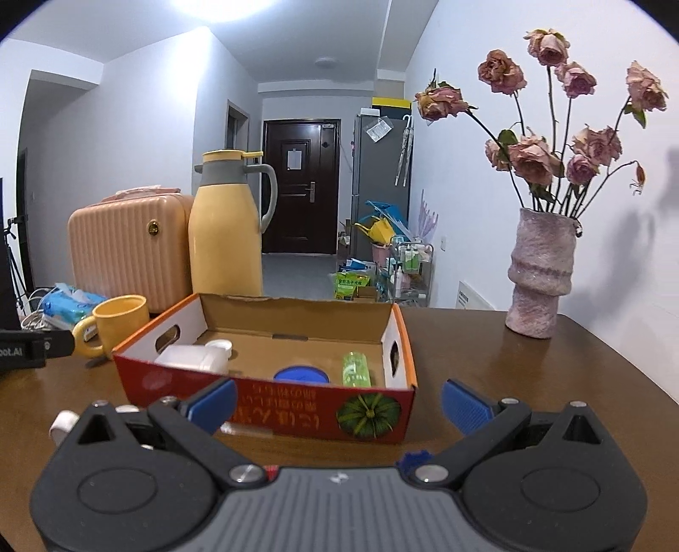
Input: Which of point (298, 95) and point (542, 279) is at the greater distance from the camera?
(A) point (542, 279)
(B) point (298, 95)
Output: (B)
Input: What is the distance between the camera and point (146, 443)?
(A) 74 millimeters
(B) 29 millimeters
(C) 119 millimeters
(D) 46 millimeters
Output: (A)
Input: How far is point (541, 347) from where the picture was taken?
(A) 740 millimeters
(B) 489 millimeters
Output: (B)
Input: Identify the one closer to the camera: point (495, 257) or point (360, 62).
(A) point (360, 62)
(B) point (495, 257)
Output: (B)
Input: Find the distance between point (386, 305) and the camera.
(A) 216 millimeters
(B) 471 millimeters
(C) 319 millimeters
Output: (B)
